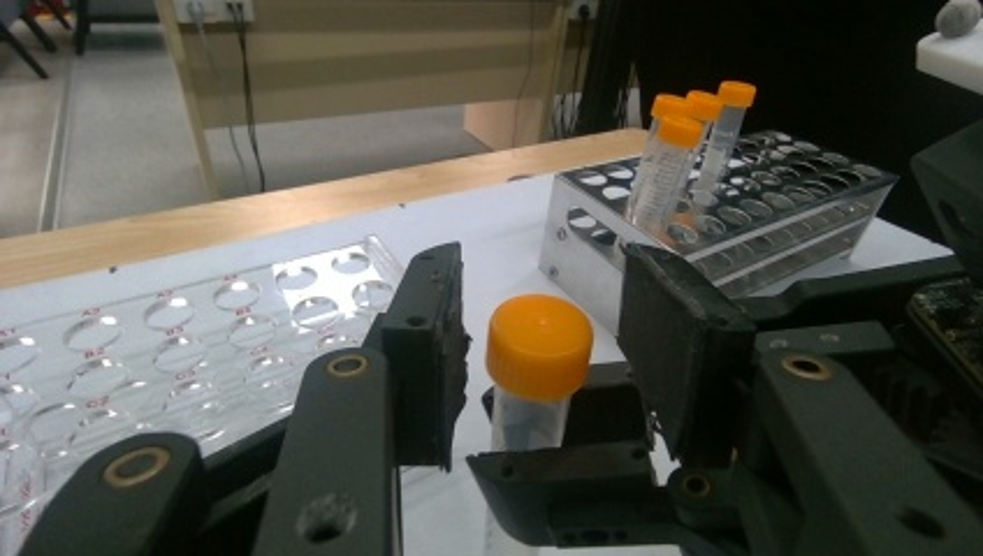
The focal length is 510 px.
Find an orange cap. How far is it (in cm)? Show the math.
Position in the image: (541, 332)
Endpoints: (540, 295), (540, 399)
Apparent size = 399 − 295 = 104 px
Real size ≈ 2.2 cm
Depth = focal length × real size ÷ apparent size = 510 × 2.2 ÷ 104 = 10.8 cm
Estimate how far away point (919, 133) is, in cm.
88.2
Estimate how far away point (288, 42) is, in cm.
131.8
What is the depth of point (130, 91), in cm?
246.1
